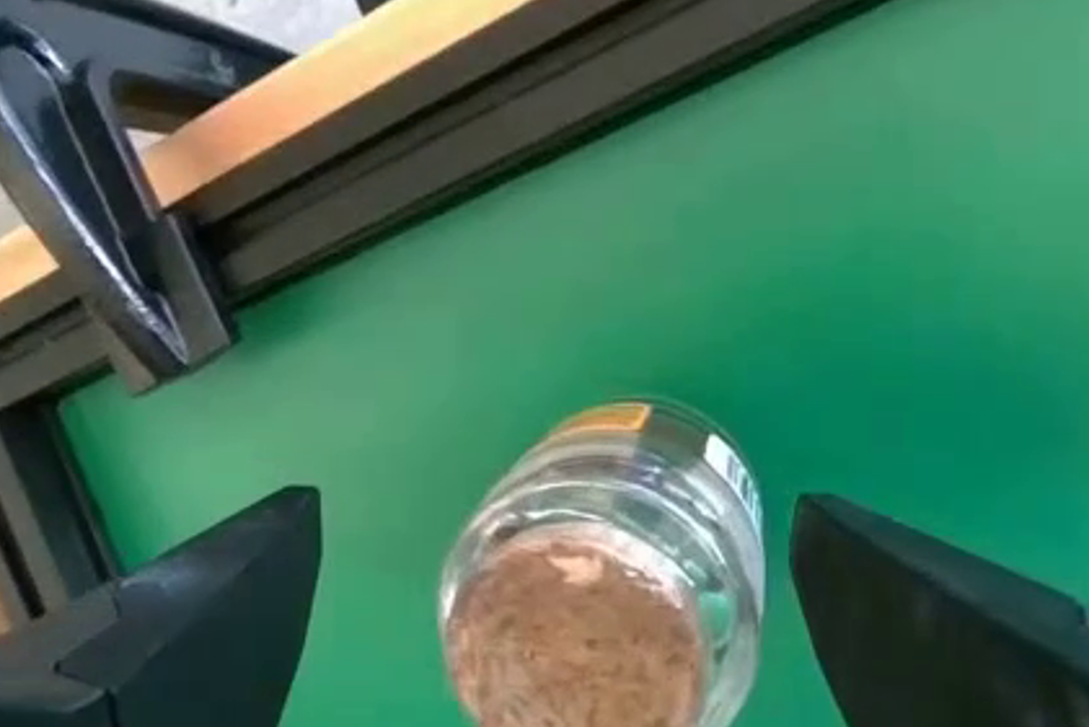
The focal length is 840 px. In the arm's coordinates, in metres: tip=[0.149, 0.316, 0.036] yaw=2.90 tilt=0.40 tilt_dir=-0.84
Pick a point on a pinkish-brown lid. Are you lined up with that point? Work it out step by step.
Pinkish-brown lid: at (606, 619)
Where the gripper would land: (543, 535)
Error right in the picture ≈ 0.011 m
Error up in the picture ≈ -0.003 m
Picture right, in the arm's axes = (cos(yaw), sin(yaw)) = (cos(2.90), sin(2.90)) = (-0.971, 0.239)
Picture up, in the arm's axes = (-sin(yaw), cos(yaw)) = (-0.239, -0.971)
Move = error right × picture right + error up × picture up = 0.011 × (-0.971, 0.239) + (-0.003) × (-0.239, -0.971) = (-0.010, 0.006) m
Goal = tip + move = (0.149, 0.316) + (-0.010, 0.006) = (0.139, 0.322) m
Length of the move = √((-0.010)² + 0.006²) = 0.012 m
Lined up (within 0.02 m)? 0.012 < 0.02, so yes
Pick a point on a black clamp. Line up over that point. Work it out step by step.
Black clamp: at (91, 184)
Where the gripper would land: (543, 535)
Error right in the picture ≈ -0.086 m
Error up in the picture ≈ 0.050 m
Picture right, in the arm's axes = (cos(yaw), sin(yaw)) = (cos(2.90), sin(2.90)) = (-0.971, 0.239)
Picture up, in the arm's axes = (-sin(yaw), cos(yaw)) = (-0.239, -0.971)
Move = error right × picture right + error up × picture up = -0.086 × (-0.971, 0.239) + 0.050 × (-0.239, -0.971) = (0.072, -0.069) m
Goal = tip + move = (0.149, 0.316) + (0.072, -0.069) = (0.221, 0.247) m
Length of the move = √(0.072² + (-0.069)²) = 0.100 m
Lined up to begin with (within 0.02 m)? 0.100 ≥ 0.02, so no
